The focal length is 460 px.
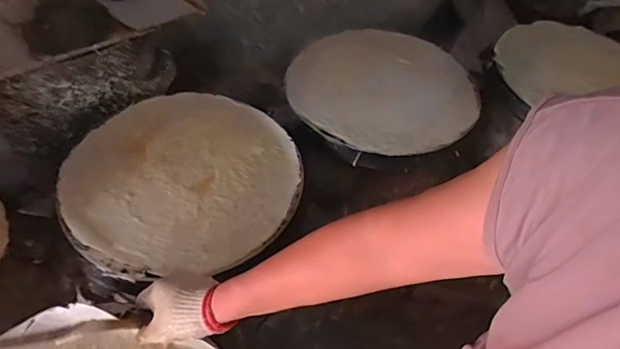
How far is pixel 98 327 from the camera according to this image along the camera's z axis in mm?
540

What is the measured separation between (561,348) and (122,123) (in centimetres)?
74.2

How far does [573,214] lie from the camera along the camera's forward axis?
0.26 metres

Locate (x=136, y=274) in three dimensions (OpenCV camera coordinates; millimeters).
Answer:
(-247, 142, 642)

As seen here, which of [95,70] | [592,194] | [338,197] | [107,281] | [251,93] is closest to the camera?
[592,194]

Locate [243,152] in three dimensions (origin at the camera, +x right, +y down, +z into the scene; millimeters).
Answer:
(-116, -38, 795)

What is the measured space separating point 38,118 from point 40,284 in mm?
768

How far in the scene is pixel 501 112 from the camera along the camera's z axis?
1033mm

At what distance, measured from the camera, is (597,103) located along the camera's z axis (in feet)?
0.81

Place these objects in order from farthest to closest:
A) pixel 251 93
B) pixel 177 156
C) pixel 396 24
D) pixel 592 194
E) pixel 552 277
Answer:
pixel 396 24
pixel 251 93
pixel 177 156
pixel 552 277
pixel 592 194

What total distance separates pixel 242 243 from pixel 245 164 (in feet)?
0.51

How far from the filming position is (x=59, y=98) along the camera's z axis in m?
0.86

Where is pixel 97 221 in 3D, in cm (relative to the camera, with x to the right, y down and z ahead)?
(-32.1, 7.1, 68.2)

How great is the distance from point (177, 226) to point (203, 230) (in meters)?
0.04

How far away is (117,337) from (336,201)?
0.56 m

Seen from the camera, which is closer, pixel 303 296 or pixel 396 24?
pixel 303 296

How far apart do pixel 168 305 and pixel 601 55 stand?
1.10m

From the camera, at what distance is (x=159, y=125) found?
812mm

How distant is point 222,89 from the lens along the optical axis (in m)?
1.57

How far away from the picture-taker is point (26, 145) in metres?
0.98

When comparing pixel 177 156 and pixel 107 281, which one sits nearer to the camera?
pixel 107 281

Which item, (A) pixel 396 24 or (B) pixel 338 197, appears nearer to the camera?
(B) pixel 338 197

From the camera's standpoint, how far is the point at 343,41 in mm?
994
